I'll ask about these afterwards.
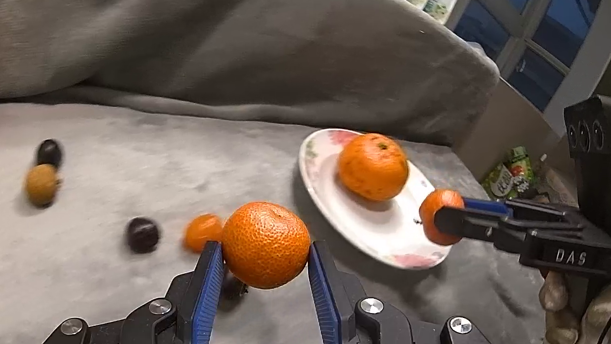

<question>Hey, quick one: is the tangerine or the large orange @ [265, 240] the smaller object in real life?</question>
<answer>The large orange.</answer>
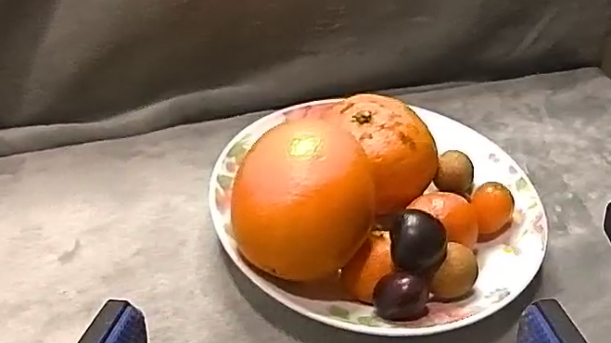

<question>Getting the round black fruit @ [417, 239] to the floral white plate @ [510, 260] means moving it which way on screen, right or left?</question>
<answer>Right.</answer>
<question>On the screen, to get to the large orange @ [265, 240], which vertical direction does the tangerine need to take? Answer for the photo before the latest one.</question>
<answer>Down.</answer>
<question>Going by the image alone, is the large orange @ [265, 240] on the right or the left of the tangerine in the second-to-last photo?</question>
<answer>Left.</answer>
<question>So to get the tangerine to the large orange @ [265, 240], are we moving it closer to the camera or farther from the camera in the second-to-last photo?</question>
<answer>Closer.</answer>
